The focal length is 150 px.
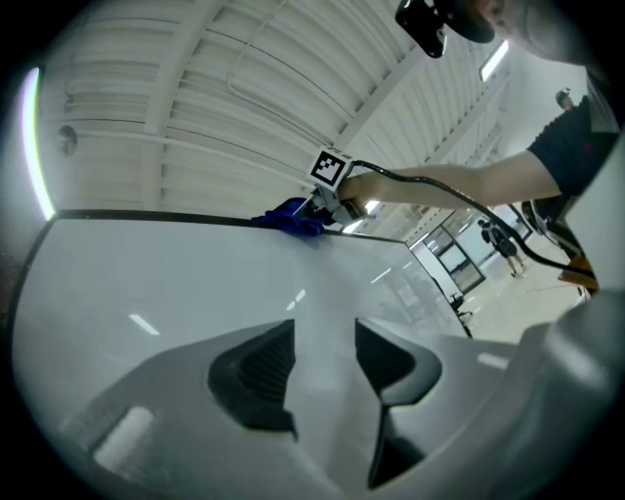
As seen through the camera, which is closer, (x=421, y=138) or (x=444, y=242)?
(x=421, y=138)

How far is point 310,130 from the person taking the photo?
3.763ft

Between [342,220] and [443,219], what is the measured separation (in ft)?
18.62

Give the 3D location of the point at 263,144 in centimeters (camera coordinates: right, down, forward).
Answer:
(-48.2, -92.5, 108.5)

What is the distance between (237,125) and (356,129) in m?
1.03

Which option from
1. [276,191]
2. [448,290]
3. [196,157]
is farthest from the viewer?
[448,290]

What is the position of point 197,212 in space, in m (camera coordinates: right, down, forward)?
(-1.224, -0.382, 1.235)

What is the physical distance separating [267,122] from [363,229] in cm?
231.7

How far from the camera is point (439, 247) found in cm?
424.0

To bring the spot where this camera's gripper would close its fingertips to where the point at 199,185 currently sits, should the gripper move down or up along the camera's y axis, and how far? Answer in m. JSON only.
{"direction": "up", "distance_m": 0.642}

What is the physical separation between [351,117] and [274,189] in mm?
1083

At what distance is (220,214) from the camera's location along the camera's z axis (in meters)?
1.38

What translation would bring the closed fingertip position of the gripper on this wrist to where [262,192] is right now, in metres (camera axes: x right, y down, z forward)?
(-0.600, -0.656, 1.336)

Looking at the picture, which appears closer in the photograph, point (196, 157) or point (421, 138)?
point (196, 157)

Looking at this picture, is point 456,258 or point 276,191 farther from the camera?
point 456,258

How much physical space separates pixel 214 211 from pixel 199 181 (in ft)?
1.17

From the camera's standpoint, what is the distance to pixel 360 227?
106.97 inches

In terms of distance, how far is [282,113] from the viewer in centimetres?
94.8

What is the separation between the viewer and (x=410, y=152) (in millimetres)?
1695

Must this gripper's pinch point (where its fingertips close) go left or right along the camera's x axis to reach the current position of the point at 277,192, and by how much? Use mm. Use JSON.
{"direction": "left", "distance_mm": 453}

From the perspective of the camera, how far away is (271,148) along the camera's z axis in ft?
3.78

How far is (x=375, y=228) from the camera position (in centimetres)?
273.3

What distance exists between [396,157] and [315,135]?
1.21m

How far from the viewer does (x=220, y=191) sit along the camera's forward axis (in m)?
1.22

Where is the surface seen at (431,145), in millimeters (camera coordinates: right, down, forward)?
(1737, -1628, 1670)

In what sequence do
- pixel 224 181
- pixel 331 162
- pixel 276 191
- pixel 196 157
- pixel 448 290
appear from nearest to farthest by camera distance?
1. pixel 331 162
2. pixel 196 157
3. pixel 224 181
4. pixel 276 191
5. pixel 448 290

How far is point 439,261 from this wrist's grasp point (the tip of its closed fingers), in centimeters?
560.9
